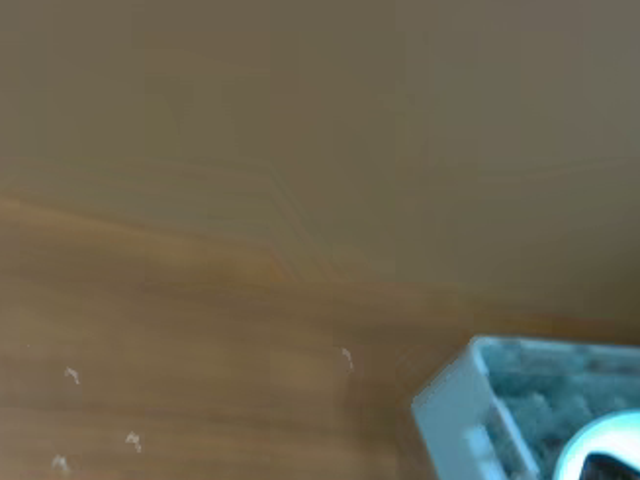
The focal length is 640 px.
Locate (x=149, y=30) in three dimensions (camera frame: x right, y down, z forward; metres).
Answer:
(-0.146, -0.178, 0.536)

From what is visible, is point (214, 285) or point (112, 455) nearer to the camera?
point (112, 455)

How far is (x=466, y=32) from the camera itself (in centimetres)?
58.0

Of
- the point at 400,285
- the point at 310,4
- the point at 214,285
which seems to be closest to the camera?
the point at 310,4

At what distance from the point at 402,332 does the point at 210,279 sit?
0.739ft

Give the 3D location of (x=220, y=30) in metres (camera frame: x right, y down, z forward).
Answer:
(-0.086, -0.180, 0.545)

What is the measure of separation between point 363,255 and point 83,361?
1.144 feet

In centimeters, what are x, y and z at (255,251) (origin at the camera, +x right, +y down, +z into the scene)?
(-7.5, 1.3, 72.4)

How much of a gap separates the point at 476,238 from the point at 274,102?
0.998 ft

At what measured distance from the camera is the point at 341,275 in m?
0.755

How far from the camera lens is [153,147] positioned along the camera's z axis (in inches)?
24.24

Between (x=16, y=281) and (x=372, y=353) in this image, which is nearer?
(x=16, y=281)

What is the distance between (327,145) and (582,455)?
359 mm

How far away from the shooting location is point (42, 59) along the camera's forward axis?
53.9cm

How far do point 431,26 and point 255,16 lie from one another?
0.155m

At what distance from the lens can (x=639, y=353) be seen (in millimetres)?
695

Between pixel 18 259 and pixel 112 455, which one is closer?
pixel 112 455

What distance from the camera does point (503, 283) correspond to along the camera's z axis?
2.701 ft

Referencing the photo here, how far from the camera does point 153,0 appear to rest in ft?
1.706

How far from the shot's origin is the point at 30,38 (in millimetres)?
525

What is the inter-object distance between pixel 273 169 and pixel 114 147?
0.159 metres

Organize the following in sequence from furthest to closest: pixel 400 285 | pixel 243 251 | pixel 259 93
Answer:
pixel 400 285, pixel 243 251, pixel 259 93

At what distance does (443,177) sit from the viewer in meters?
0.691
